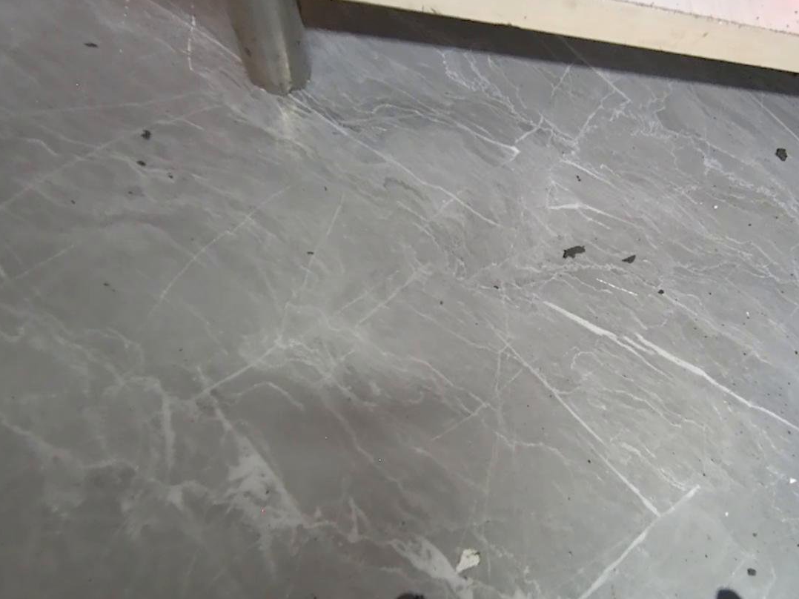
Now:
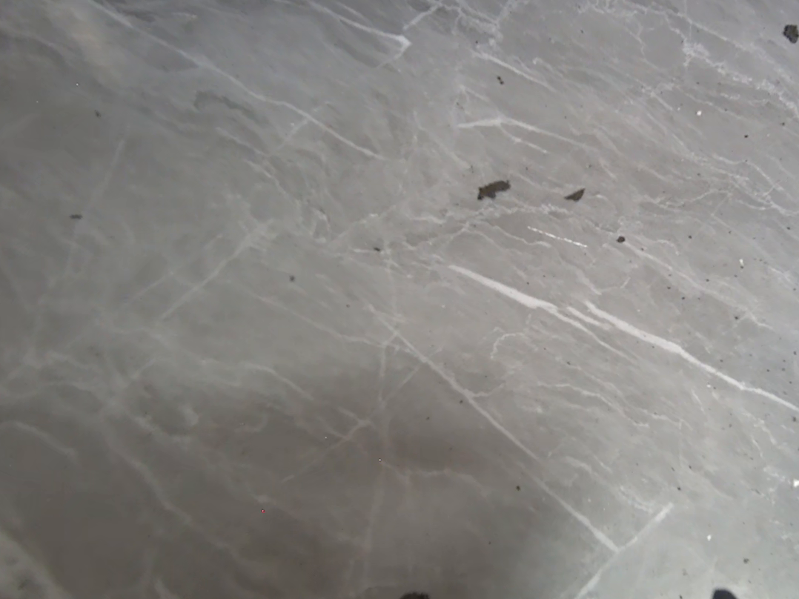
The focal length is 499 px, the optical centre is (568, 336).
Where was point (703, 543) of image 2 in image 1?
[722, 517]
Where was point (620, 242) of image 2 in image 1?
[660, 293]
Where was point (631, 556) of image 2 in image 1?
[669, 520]
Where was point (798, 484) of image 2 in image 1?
[793, 481]
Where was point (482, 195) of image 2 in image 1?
[566, 255]
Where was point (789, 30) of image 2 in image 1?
[780, 152]
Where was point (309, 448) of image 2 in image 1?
[449, 419]
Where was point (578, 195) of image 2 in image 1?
[631, 259]
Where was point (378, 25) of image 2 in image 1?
[499, 139]
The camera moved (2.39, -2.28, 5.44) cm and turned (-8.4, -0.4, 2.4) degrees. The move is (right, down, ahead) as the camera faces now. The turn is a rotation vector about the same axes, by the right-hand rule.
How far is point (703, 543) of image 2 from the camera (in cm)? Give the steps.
Match in image 1: (722, 517)
Lens distortion: small, but non-square pixels can throw off triangulation
Depth: about 14.8 cm
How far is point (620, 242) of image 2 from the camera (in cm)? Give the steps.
Match in image 1: (660, 293)
Lens distortion: small
Without the rotation = (660, 293) rotated by (8.4, 0.4, -2.4) degrees = (662, 214)
Parallax in x = 662 - 620 = 42 px
Pixels from centre = 662 - 568 = 94 px
Depth = (focal length * move right - pixels from centre * move ahead) / parallax = (499 * 2.39 - 94 * 5.44) / 42 = (1192.61 - 511.36) / 42 = 681.25 / 42 = 16.2 cm
